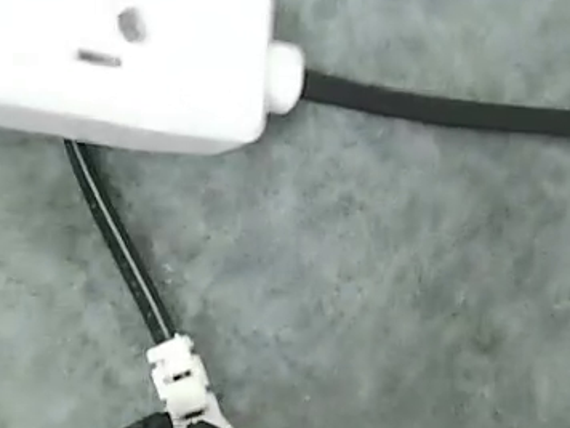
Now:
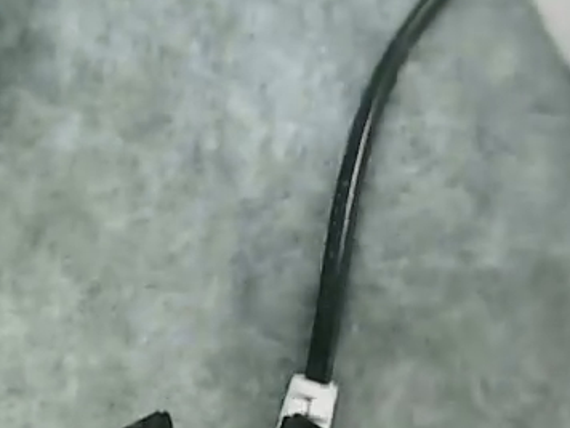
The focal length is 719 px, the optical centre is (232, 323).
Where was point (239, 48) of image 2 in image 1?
out of view
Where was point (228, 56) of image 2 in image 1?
out of view
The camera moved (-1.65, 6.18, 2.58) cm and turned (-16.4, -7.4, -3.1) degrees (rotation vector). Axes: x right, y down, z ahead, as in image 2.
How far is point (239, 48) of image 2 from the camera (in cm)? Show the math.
Match in image 1: out of view, so can't triangulate
Estimated depth ≈ 12.3 cm
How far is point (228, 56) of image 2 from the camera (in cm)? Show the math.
Match in image 1: out of view, so can't triangulate
Estimated depth ≈ 12.3 cm
